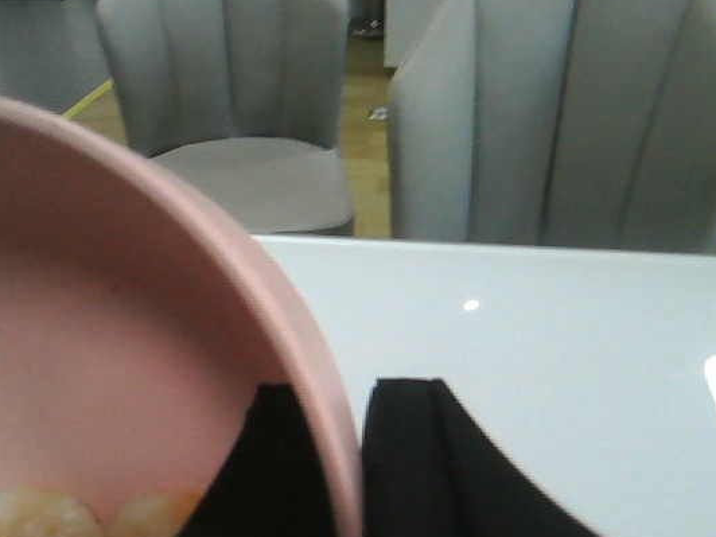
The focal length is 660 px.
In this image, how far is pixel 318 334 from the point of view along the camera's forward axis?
0.354 feet

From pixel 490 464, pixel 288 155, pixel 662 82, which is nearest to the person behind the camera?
pixel 490 464

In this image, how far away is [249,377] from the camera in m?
0.13

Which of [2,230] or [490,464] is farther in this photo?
[2,230]

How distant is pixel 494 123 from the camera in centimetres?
99.6

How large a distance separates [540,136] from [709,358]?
1.954 feet

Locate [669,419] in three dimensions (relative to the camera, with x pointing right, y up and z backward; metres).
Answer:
(0.197, -0.095, -0.433)

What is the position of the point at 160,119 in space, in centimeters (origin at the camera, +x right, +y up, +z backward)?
(-42.7, 32.3, -141.7)

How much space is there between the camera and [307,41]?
4.429 ft

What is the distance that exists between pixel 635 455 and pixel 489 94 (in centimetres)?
67.6

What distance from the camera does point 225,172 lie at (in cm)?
139.0

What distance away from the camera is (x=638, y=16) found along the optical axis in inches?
35.88

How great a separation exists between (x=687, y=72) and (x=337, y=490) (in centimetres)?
95.3

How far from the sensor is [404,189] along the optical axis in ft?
3.18

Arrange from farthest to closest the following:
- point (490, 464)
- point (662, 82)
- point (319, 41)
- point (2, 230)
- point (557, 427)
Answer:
point (319, 41)
point (662, 82)
point (557, 427)
point (2, 230)
point (490, 464)

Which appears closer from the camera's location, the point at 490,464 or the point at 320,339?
the point at 490,464

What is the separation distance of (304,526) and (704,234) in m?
0.96

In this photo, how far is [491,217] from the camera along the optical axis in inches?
42.01

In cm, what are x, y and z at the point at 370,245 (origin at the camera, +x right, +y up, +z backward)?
(1.1, 2.1, -59.5)

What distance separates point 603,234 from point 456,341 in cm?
62.1

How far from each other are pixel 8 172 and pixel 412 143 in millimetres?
847

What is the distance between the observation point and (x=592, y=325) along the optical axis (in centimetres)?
50.8

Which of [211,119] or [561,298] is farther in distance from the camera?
[211,119]
